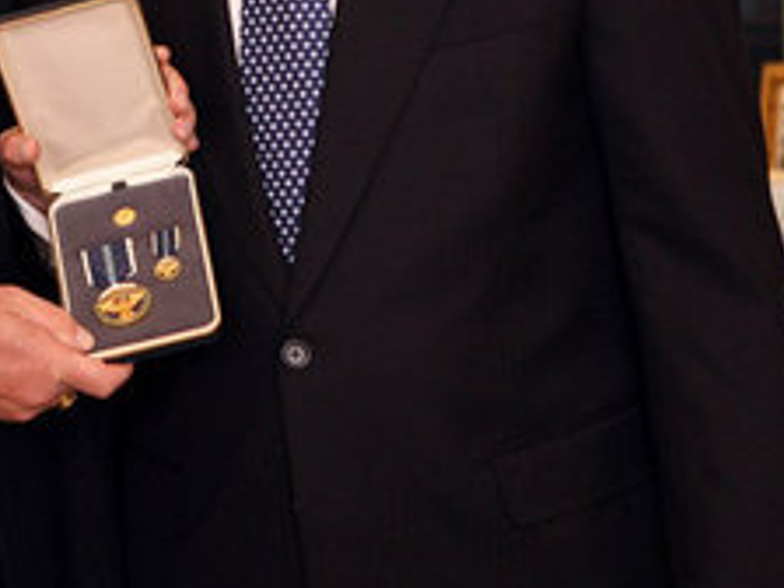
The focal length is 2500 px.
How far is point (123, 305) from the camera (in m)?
2.062
